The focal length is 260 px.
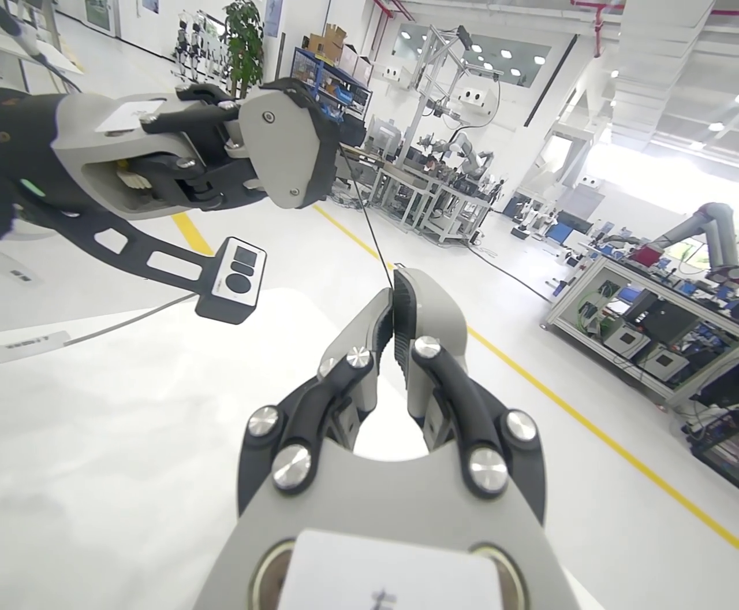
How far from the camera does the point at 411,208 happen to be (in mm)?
4285

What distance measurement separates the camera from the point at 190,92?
5.59 inches

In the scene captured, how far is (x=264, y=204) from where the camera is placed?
265.6 cm

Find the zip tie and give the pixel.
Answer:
[370, 227]

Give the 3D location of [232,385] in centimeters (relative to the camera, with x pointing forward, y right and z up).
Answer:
(37.7, -23.4, -14.6)

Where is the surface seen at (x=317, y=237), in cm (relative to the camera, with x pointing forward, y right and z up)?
(254.4, -73.6, 47.7)

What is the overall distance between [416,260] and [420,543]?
306.2cm

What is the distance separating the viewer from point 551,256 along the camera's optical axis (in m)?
6.106

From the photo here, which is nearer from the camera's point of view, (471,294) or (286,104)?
(286,104)

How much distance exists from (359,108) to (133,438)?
16.838ft

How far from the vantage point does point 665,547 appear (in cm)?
120.1

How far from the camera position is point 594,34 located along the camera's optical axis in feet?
14.042

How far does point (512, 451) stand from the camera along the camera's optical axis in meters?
0.062

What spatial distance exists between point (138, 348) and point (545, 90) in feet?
23.534

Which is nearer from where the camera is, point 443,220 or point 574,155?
point 443,220

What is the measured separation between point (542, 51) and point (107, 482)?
766.3 centimetres

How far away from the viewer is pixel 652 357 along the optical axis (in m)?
2.344

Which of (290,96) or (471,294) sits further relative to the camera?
(471,294)
